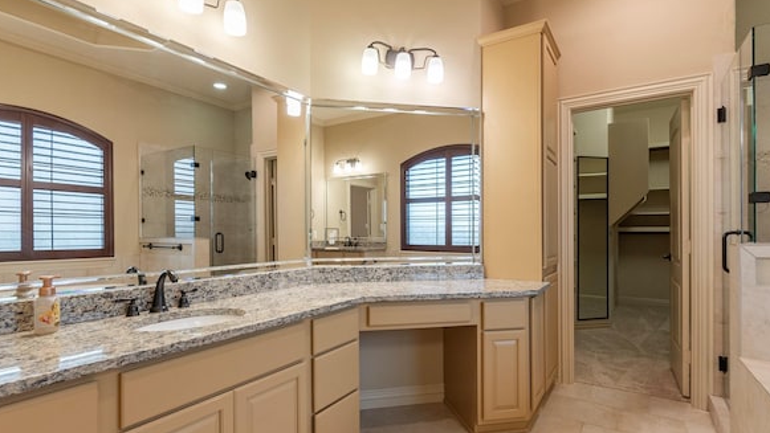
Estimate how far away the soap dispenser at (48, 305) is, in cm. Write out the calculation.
Endpoints: (46, 275), (46, 334)
Physical size ≈ 19.2 cm
Size in the image = 334 - 275 = 59 px
Focal length ≈ 390 px
Distance = focal length × physical size / size in the image = 390 × 19.2 / 59 = 126.9 cm
